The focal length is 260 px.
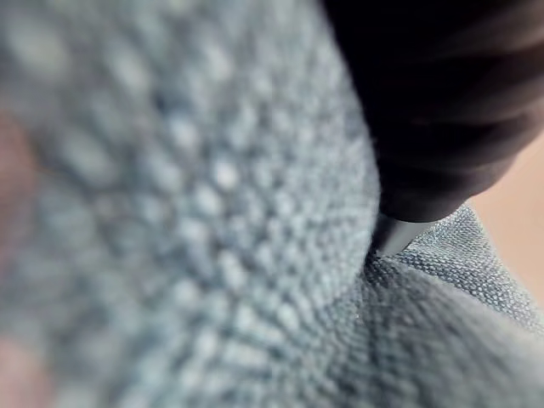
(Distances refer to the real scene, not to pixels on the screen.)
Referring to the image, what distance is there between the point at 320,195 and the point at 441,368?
0.05 m

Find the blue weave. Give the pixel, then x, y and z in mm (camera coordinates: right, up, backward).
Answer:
(212,256), at (-14, -9, -53)

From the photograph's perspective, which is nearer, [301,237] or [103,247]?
[103,247]

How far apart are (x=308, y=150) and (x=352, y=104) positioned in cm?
2.7

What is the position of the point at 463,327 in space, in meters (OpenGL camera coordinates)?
(0.053, -0.033, -0.074)

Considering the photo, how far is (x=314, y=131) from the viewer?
2.69 inches

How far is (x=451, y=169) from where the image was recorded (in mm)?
75

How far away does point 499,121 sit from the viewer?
0.07 metres

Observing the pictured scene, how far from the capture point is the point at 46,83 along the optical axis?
1.53 inches

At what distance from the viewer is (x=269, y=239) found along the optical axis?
6.2cm

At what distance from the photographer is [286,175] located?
6.2cm

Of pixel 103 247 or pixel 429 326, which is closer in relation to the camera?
pixel 103 247

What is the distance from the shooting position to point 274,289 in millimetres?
63

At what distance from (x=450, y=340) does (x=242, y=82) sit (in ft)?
0.27

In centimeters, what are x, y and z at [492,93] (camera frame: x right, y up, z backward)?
(5.0, 2.8, -6.0)

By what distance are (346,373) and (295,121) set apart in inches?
2.55

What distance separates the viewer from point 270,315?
0.06 metres
